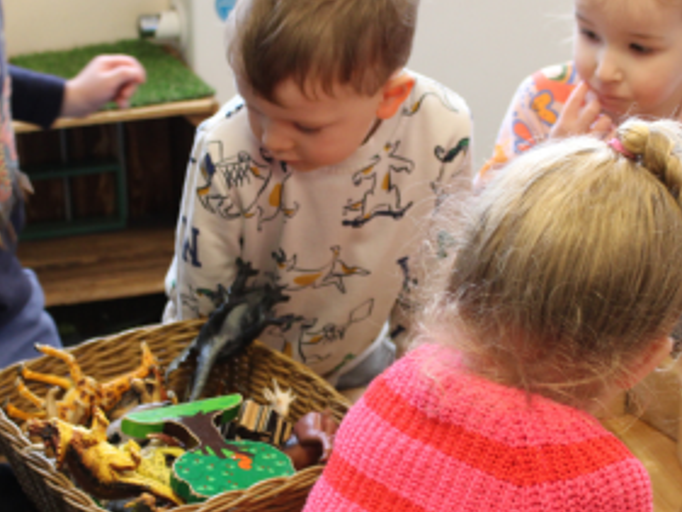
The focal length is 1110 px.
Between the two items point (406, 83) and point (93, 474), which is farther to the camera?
point (406, 83)

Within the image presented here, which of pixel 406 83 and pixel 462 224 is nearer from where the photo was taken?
pixel 462 224

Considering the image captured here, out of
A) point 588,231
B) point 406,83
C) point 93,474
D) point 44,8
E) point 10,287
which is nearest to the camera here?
point 588,231

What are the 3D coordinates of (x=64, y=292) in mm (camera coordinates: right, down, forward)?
(-595, 79, 2416)

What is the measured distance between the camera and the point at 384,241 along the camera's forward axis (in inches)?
54.5

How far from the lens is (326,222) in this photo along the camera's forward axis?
54.0 inches

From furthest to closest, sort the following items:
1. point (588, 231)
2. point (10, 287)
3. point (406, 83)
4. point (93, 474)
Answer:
point (10, 287), point (406, 83), point (93, 474), point (588, 231)

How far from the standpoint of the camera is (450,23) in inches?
102

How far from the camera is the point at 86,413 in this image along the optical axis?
1163 mm

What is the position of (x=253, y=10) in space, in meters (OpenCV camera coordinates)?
(-0.09, -0.26, 1.19)

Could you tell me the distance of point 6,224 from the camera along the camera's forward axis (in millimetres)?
1493

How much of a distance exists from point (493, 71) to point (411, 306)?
1.37m

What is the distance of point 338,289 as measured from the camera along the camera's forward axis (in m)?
1.40

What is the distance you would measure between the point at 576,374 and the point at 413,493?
0.14 meters

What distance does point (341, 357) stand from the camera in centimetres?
145

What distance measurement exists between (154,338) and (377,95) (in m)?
0.38

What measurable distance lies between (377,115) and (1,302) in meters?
0.63

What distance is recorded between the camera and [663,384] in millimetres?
1169

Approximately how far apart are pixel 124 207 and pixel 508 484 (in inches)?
81.5

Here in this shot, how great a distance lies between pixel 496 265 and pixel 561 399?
117mm

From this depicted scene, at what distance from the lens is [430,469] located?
79 cm

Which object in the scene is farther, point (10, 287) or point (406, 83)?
point (10, 287)

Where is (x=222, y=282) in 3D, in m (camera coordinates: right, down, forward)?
(-0.15, 0.03, 1.37)
